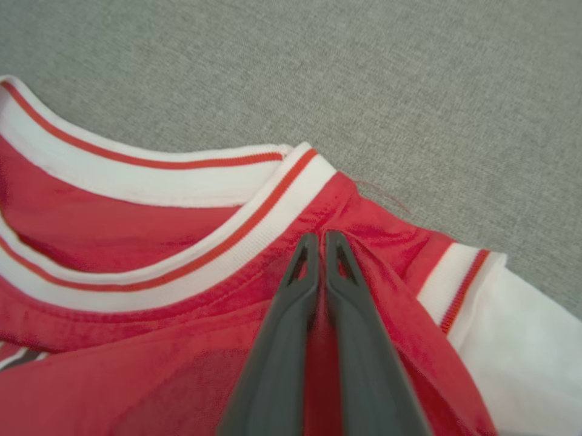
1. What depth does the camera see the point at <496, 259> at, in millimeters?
103
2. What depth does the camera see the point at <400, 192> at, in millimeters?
118
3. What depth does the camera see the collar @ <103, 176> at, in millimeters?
122
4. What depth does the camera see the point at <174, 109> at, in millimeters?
131
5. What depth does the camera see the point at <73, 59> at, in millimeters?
139
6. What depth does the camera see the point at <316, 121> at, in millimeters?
127
